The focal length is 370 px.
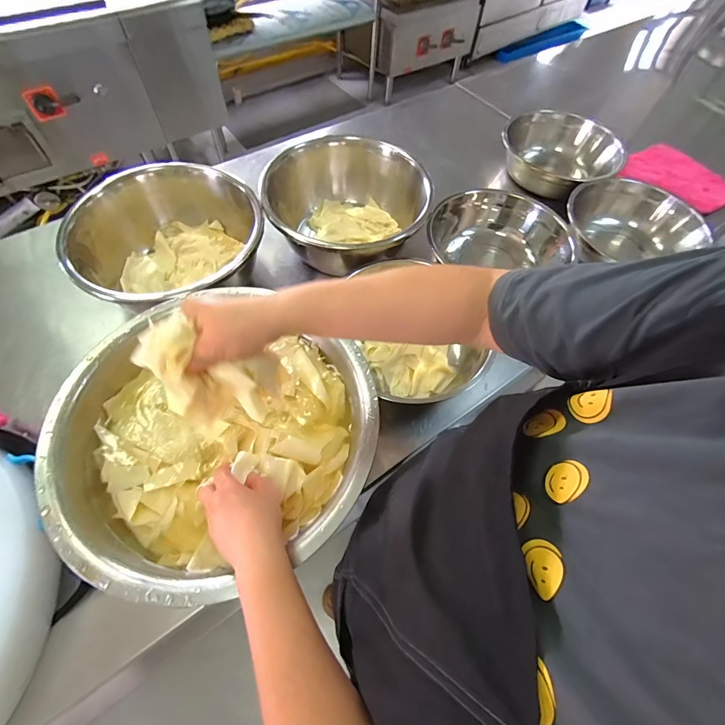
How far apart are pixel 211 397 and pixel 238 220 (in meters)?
0.481

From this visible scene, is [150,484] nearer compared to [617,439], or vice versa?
[617,439]

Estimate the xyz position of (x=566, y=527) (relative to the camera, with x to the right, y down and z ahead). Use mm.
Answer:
(108, 88, 194)

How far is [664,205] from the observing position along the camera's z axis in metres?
0.743

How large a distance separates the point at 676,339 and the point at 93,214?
2.239ft

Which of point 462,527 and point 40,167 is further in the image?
point 40,167

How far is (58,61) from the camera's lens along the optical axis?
1.211 metres

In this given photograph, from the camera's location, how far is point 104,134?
1.471 metres

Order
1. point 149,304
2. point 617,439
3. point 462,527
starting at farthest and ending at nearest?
point 149,304
point 462,527
point 617,439

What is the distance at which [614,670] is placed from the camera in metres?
0.145

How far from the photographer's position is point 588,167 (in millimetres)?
888

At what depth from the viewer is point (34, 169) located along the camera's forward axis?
1329mm

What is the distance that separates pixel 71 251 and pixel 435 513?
23.21 inches

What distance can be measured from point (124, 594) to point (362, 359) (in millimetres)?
348

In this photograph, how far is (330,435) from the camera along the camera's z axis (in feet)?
1.601

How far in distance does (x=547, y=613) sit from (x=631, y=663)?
0.122 ft

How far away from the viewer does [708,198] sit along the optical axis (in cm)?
86.1

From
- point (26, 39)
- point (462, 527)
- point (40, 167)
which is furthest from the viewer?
point (40, 167)

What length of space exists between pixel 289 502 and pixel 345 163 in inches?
25.23

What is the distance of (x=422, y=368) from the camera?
60.0cm

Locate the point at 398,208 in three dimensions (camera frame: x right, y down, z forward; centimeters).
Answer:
(7.9, -33.8, 80.3)

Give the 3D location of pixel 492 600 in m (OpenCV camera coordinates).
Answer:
(0.069, 0.126, 0.194)

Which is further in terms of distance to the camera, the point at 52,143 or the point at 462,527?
the point at 52,143
